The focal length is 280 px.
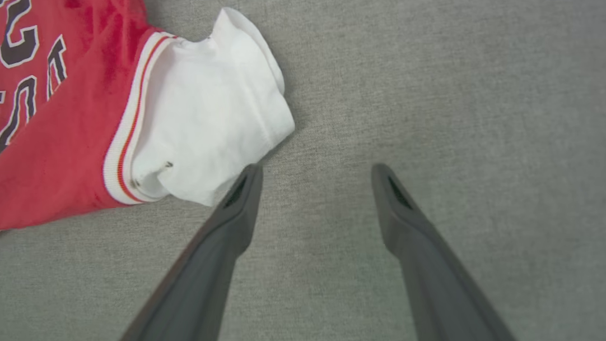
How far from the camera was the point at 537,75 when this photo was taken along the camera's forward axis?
142 millimetres

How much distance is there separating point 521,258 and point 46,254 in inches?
11.78

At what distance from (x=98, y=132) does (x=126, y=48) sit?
5.1 centimetres

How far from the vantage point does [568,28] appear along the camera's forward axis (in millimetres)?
141

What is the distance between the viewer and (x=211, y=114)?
141mm

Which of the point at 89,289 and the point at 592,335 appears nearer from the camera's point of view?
the point at 592,335

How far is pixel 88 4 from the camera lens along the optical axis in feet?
0.58

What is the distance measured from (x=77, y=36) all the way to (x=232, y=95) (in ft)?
0.44

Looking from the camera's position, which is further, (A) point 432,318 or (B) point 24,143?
(B) point 24,143

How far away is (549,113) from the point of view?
0.460 ft

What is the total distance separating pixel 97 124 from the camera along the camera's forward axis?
6.11 inches

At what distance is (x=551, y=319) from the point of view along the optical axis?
0.14 m

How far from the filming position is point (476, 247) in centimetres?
14.4

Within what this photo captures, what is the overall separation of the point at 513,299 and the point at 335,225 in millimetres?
100

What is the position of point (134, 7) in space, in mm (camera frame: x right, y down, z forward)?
(-104, -100, 163)

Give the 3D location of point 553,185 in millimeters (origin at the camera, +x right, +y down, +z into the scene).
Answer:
(134, 8, 138)

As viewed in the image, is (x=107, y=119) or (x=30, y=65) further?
(x=30, y=65)

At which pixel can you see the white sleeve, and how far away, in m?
[206,119], 0.141 m
